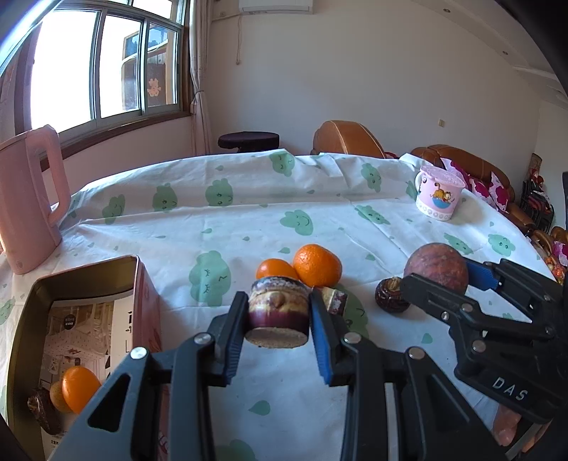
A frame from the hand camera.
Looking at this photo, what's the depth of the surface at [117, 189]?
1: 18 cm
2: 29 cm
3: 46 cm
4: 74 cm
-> 2
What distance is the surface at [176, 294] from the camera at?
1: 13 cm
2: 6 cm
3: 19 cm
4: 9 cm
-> 3
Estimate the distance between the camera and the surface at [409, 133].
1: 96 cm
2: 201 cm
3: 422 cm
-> 2
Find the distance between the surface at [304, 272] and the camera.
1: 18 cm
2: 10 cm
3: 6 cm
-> 1
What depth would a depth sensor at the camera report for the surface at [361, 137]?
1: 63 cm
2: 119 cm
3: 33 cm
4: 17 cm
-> 2
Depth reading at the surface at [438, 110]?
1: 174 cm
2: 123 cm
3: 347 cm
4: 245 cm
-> 1
